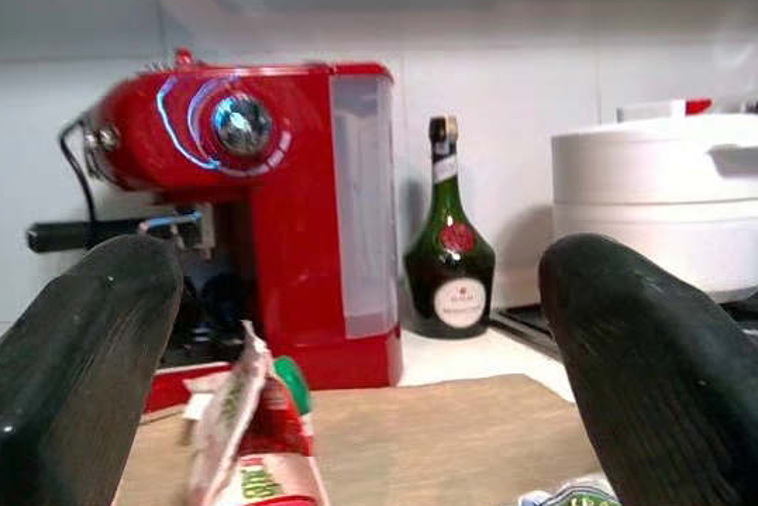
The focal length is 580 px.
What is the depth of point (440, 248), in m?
0.595
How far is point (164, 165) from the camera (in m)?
0.427
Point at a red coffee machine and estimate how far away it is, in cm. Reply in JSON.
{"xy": [265, 221], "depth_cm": 44.0}
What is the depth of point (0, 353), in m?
0.063
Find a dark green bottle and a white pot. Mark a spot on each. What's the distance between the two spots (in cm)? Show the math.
Dark green bottle: at (445, 251), depth ~ 59.1 cm
White pot: at (660, 200), depth ~ 49.3 cm
Offset in the image plane ~ 17.1 cm
Depth offset = 59.1 - 49.3 = 9.8 cm
Straight-line distance = sqrt(offset in the image plane**2 + depth offset**2) = sqrt(17.1**2 + 9.8**2) = 19.7 cm
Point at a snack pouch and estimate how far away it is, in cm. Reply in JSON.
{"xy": [244, 415], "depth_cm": 23.5}
